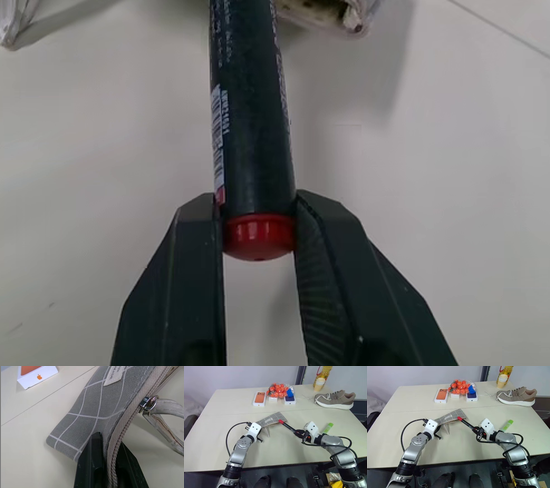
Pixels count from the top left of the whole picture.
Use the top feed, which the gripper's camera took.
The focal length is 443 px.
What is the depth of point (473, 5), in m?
0.292
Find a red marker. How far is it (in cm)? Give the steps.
Location: (247, 100)
Edges: (210, 75), (282, 68)
Size in the image = √((282 − 210)² + (75 − 68)²) = 72 px
True size ≈ 1.7 cm
Depth = focal length × true size ÷ size in the image = 443 × 1.7 ÷ 72 = 10.5 cm
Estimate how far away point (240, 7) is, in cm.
11.2
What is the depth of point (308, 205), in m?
0.087
